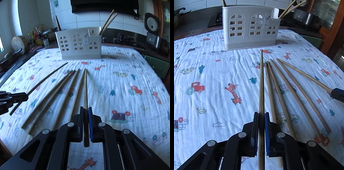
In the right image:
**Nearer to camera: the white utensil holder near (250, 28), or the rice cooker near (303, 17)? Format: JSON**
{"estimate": "white utensil holder"}

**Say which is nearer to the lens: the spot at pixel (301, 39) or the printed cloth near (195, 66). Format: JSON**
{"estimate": "printed cloth near (195, 66)"}

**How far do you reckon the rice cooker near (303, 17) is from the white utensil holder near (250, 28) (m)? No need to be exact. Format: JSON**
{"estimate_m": 0.90}

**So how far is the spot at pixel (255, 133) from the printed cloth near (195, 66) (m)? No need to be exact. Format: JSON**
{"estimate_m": 0.25}

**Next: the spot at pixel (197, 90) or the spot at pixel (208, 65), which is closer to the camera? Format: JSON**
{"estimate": "spot at pixel (197, 90)"}

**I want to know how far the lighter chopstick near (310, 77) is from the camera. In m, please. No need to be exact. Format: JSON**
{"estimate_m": 0.25}

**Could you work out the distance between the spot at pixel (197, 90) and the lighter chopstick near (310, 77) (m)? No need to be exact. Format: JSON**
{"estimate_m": 0.28}

